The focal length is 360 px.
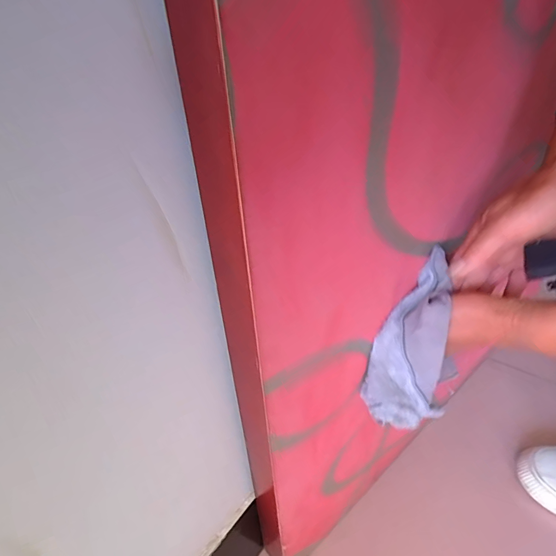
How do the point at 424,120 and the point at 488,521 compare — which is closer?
the point at 424,120

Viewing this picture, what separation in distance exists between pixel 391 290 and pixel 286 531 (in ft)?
0.906

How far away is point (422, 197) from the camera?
299 millimetres

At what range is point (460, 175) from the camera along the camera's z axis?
0.327 metres

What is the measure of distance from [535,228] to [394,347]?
146 millimetres

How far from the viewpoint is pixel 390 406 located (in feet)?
1.138

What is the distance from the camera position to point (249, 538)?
47.1 centimetres

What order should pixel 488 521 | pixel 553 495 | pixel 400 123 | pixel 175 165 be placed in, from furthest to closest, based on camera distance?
pixel 488 521, pixel 553 495, pixel 175 165, pixel 400 123

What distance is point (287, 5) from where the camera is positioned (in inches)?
6.25

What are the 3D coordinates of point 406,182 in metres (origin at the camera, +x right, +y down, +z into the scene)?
(0.097, -0.072, 0.273)

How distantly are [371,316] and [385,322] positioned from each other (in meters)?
0.024

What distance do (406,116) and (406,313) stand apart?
17.2 cm

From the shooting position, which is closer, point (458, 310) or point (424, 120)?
point (424, 120)

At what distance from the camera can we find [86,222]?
457 millimetres

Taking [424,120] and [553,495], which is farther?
[553,495]

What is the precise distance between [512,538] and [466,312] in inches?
17.67

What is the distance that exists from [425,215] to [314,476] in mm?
284

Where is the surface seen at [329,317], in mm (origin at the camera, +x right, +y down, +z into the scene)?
(39, 30, 276)

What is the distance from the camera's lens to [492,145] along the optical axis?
34.7cm

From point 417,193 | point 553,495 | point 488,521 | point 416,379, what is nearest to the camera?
point 417,193

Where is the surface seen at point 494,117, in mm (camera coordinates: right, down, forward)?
(195, -144, 326)

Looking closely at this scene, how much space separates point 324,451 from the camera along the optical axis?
1.223ft

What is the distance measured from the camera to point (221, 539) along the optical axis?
1.208ft
